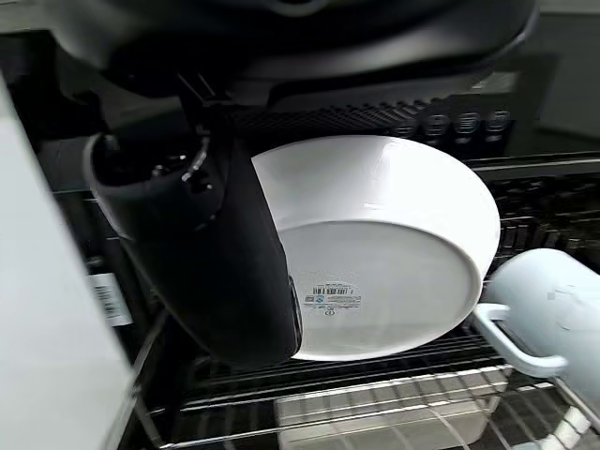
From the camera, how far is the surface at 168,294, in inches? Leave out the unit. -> 2.6
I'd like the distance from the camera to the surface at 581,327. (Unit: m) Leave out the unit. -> 0.174
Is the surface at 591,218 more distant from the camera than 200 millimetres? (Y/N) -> Y
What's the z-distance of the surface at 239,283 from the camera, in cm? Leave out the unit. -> 6.9
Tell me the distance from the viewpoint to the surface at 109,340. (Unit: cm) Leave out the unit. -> 25.2
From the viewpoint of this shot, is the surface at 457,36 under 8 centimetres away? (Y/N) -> Y
